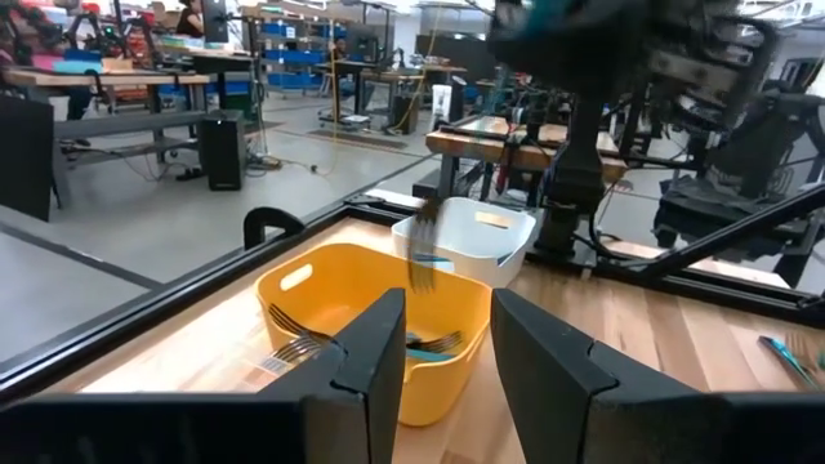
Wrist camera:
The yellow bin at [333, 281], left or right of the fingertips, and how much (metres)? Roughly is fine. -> For the yellow bin at [333, 281]: 0.10 m to the left.
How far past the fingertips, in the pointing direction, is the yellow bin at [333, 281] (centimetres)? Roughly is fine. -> About 33 cm.
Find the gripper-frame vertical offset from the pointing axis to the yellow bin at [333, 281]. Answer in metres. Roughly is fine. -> The up/down move of the end effector in its own frame that lines it up with the yellow bin at [333, 281] is 0.16 m down.
